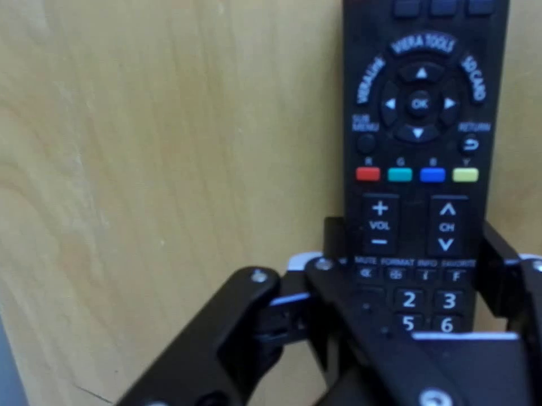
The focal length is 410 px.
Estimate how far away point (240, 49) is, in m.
0.154
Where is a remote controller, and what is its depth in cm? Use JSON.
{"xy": [424, 44], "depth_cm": 12.7}
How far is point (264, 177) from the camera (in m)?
0.170
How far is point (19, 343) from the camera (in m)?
0.221
